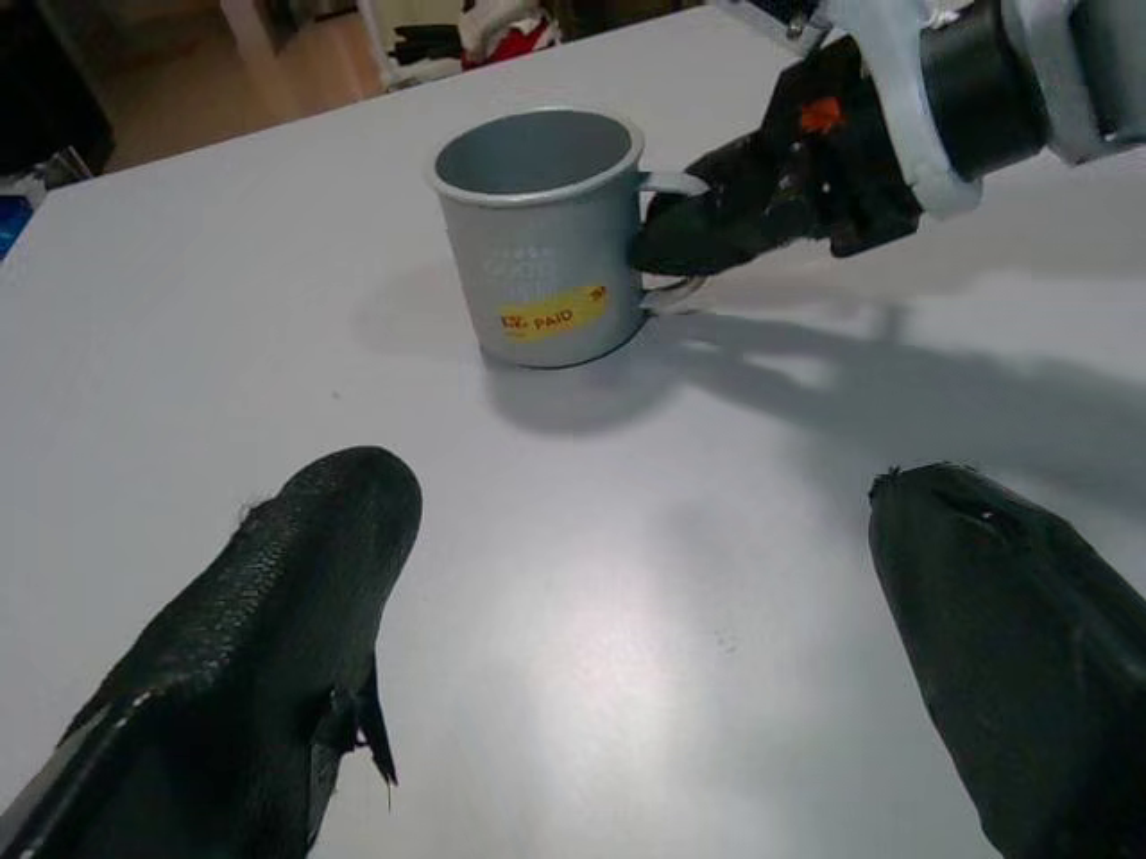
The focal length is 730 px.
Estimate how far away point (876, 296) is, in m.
0.312
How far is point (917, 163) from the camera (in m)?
0.210
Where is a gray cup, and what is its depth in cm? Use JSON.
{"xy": [539, 267], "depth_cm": 27.8}
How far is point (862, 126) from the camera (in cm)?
21.9
